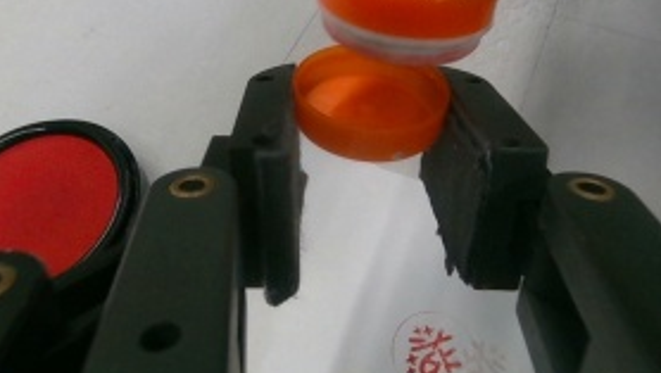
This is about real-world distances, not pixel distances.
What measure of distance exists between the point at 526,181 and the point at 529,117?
0.378 ft

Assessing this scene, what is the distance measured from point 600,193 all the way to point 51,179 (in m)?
0.164

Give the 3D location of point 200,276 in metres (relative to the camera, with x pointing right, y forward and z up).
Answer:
(-0.016, 0.062, -0.011)

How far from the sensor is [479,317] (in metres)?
0.156

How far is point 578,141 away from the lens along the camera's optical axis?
0.183m

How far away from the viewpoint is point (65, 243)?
0.160m

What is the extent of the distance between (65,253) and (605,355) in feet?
0.492

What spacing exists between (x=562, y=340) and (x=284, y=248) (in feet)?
0.147

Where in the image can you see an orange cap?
[369,98]

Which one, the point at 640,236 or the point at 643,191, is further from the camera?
the point at 643,191

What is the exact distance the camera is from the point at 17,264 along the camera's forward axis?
0.064 metres

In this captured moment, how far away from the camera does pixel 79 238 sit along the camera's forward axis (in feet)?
0.528

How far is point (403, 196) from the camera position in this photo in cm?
17.6

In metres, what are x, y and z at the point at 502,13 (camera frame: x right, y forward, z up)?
(0.073, 0.214, 0.073)

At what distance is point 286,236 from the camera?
8.6cm

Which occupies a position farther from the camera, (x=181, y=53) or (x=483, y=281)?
(x=181, y=53)

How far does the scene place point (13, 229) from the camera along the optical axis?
163 millimetres

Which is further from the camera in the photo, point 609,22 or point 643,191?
point 609,22
